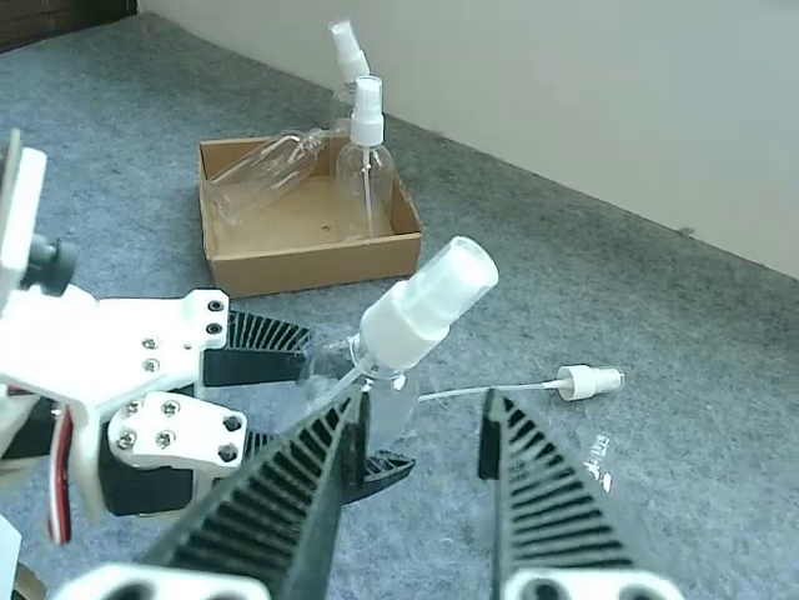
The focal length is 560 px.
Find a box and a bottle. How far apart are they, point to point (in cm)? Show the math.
Box: at (247, 259), depth: about 38.2 cm
Bottle: at (365, 163), depth: about 39.0 cm
Difference in the image plane: about 10.4 cm
Depth difference = 39.0 - 38.2 = 0.8 cm
Total distance = sqrt(difference in the image plane^2 + depth difference^2) = sqrt(10.4^2 + 0.8^2) = 10.4 cm
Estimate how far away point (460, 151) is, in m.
0.583
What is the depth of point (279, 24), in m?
0.636
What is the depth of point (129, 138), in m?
0.536
